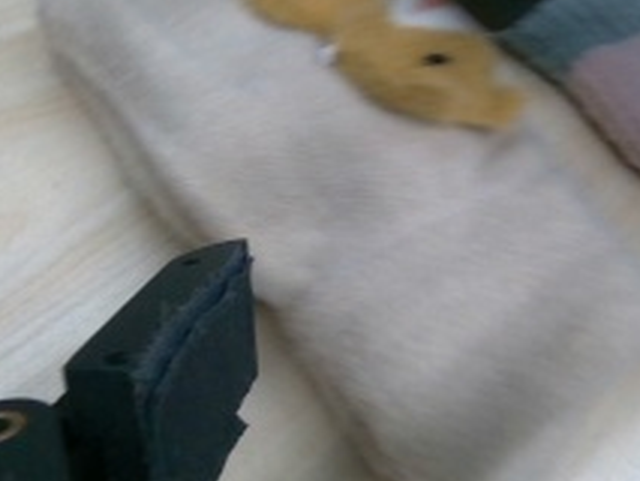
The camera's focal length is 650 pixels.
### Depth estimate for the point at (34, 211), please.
0.169 metres

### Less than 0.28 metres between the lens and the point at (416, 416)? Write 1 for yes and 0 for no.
1

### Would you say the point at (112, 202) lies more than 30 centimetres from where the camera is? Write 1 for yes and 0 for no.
0

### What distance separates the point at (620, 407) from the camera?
0.160 metres

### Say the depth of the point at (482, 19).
0.134 metres

